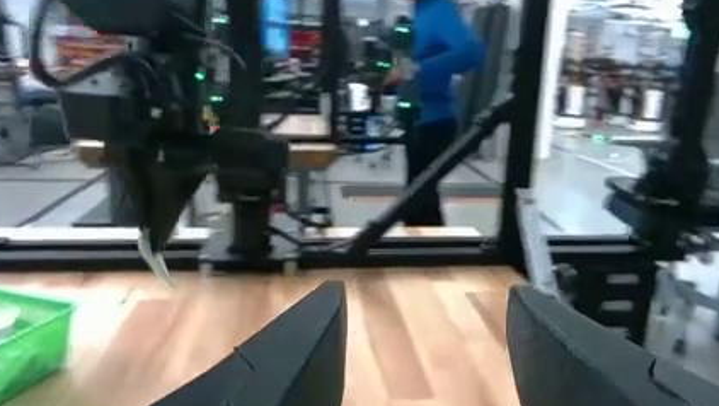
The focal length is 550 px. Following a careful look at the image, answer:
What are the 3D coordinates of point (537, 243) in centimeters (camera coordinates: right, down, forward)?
(23.4, 5.3, 71.2)

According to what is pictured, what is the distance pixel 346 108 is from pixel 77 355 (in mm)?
1942

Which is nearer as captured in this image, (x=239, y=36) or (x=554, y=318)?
(x=554, y=318)

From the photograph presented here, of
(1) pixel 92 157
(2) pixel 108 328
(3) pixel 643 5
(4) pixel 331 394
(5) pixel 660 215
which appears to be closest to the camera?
(4) pixel 331 394

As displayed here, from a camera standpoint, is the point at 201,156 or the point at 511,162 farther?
the point at 511,162

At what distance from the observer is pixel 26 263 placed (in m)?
0.71

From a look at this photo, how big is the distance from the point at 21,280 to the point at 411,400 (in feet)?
1.68

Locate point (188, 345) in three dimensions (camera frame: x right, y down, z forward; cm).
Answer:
(-16.7, 14.0, 54.4)

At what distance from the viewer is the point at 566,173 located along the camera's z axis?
3.98m

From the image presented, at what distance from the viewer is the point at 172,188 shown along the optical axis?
1.366 ft

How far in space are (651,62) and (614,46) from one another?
1.067 ft

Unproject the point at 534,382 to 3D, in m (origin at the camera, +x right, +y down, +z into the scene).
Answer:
(0.029, 0.030, 0.090)

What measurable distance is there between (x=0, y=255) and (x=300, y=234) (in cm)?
38.1

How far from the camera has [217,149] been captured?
387 mm

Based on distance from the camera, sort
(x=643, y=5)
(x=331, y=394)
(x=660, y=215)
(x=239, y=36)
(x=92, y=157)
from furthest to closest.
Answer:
(x=643, y=5), (x=660, y=215), (x=239, y=36), (x=92, y=157), (x=331, y=394)

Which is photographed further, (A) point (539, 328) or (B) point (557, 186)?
(B) point (557, 186)

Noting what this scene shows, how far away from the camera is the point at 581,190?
3669 millimetres

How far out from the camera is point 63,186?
14.688ft

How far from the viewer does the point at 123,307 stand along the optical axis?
2.042 feet

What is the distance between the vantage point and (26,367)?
0.46 metres

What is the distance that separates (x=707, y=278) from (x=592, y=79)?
2.44 m

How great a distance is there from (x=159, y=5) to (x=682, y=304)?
2921 mm

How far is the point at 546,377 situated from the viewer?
85 mm
